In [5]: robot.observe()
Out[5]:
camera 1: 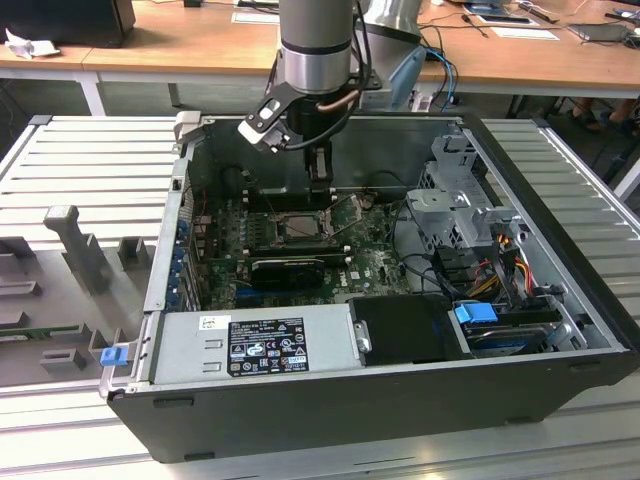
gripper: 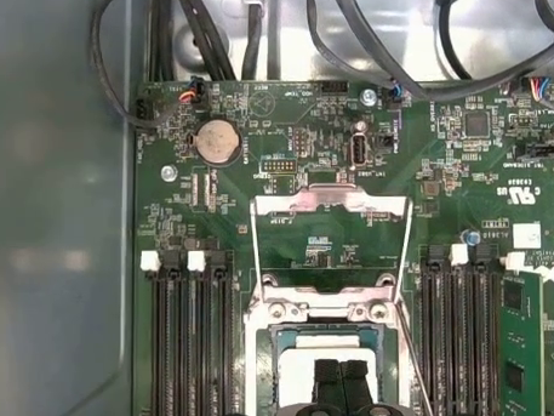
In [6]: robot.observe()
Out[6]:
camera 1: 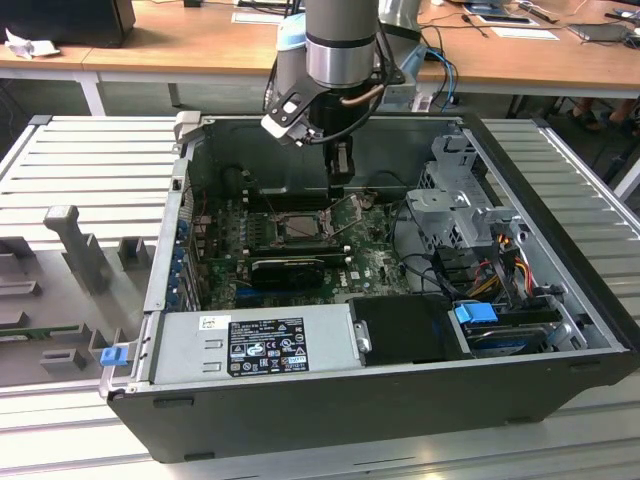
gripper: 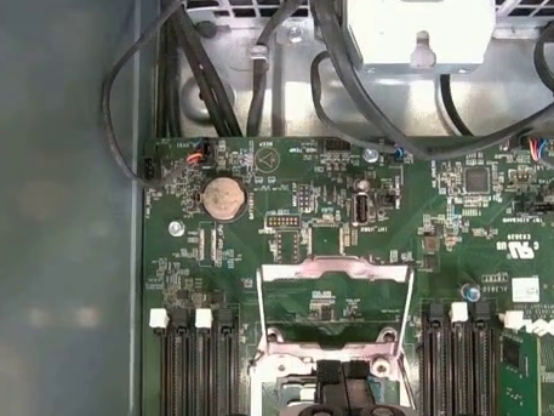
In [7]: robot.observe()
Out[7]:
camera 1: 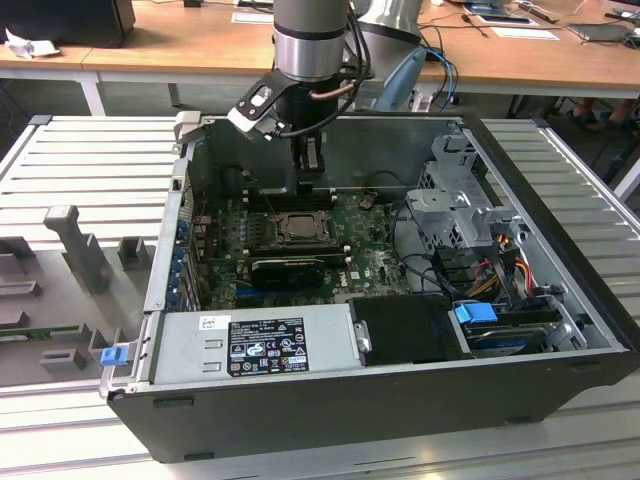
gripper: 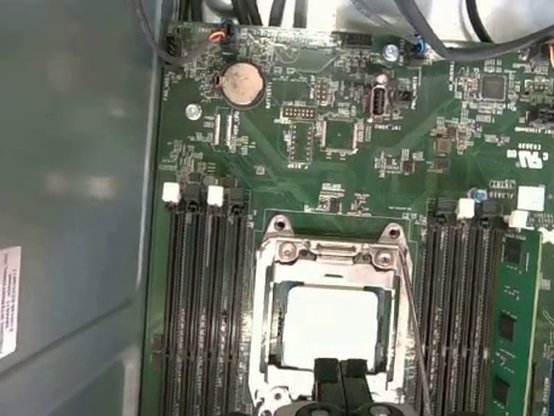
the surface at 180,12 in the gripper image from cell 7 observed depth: 9.8in.
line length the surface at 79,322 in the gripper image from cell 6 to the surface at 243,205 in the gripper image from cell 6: 3.4in.
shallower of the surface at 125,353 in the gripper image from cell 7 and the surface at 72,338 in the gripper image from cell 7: The surface at 72,338 in the gripper image from cell 7.
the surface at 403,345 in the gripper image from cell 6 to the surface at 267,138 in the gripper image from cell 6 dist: 4.7in.
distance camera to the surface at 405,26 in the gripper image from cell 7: 9.4in.
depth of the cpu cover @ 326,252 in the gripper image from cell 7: 9.0in.
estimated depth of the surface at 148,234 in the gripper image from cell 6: 9.4in.
